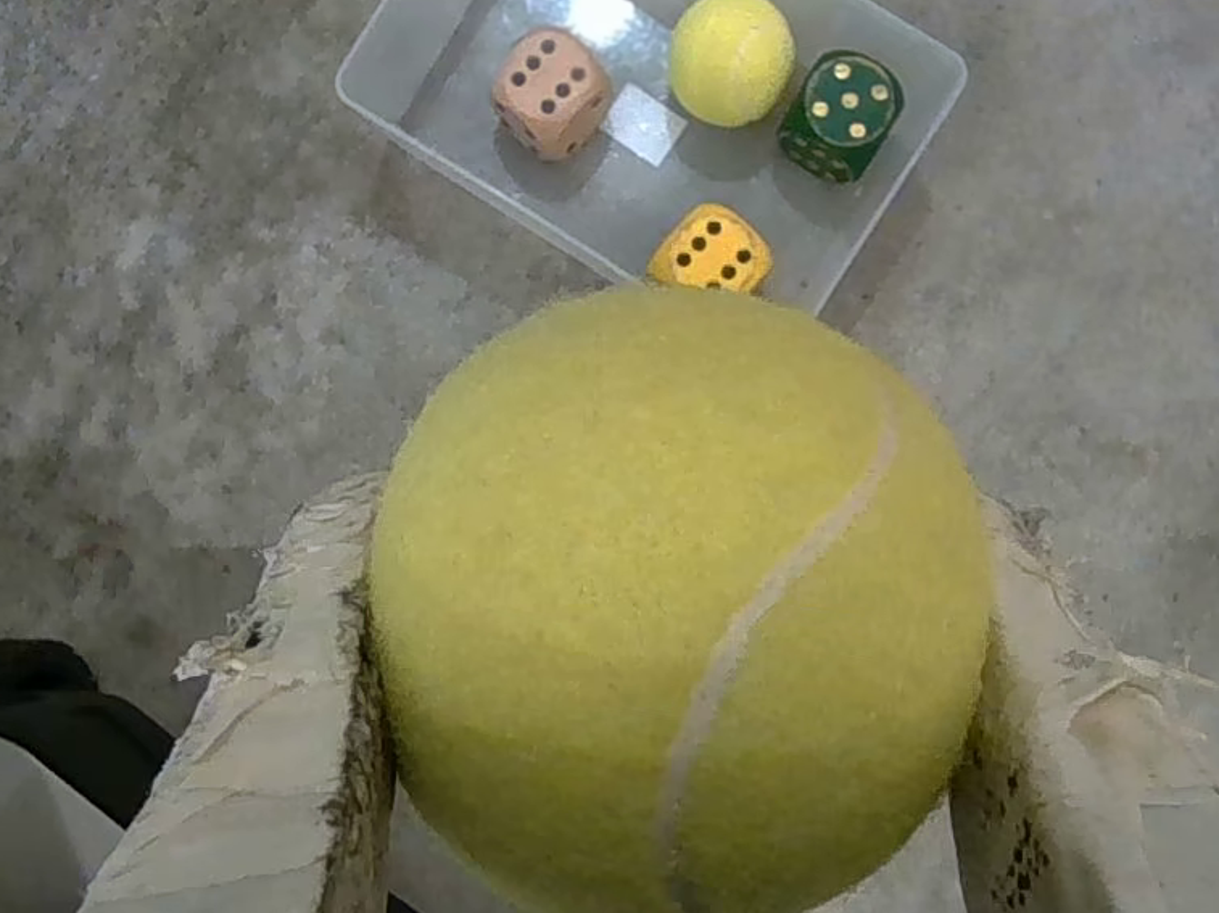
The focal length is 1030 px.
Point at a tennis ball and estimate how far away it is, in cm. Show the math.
Pixel: (730, 44)
Endpoints: (670, 57), (794, 57)
Size in pixels = 794 - 670 = 124 px
True size ≈ 6.4 cm
Depth = focal length * true size / size in pixels = 1030 * 6.4 / 124 = 53.2 cm
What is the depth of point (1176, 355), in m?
0.584
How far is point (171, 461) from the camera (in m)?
0.606
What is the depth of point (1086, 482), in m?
0.590
